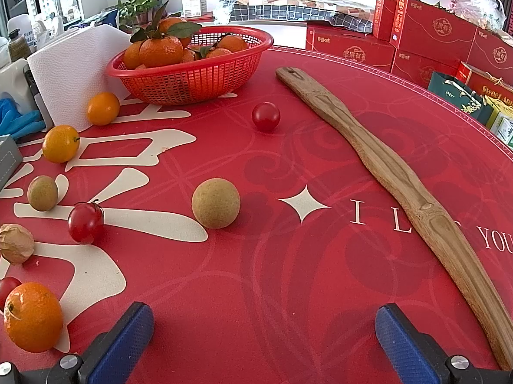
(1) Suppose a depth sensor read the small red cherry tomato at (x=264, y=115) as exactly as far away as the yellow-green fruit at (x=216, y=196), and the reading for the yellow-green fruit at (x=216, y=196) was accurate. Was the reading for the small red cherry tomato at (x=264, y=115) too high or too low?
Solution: too low
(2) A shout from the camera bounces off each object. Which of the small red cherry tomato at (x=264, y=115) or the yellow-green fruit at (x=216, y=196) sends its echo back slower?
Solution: the small red cherry tomato
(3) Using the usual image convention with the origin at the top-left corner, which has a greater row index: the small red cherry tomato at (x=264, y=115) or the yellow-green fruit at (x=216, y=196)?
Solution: the yellow-green fruit
